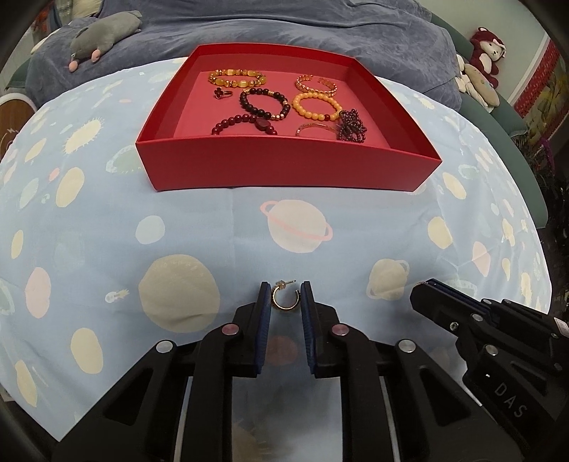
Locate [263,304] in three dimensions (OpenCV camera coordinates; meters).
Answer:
(-0.010, 0.035, 0.100)

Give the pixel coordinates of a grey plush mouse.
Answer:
(103, 34)

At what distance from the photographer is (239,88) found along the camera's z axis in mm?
234

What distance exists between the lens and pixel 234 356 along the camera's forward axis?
0.222ft

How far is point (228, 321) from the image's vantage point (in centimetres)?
11.8

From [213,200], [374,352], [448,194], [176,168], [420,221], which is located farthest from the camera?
[448,194]

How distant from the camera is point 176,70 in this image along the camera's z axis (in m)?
0.250

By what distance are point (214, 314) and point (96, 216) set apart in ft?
0.420

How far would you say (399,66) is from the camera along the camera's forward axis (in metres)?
0.665

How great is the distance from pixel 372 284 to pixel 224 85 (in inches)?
10.97

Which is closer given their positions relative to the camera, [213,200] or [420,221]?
[213,200]

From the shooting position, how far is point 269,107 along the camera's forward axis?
0.218m

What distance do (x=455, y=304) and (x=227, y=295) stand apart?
13.3cm

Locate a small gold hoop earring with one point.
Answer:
(284, 297)

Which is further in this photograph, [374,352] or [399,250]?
[399,250]

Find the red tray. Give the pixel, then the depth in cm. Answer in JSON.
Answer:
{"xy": [284, 166], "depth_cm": 14.7}

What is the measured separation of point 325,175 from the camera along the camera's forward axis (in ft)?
0.523

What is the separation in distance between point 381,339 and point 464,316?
63 mm

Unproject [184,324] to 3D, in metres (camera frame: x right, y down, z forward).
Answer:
(-0.060, 0.056, 0.112)

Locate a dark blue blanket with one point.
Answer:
(284, 25)

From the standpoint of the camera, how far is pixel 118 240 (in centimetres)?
12.5
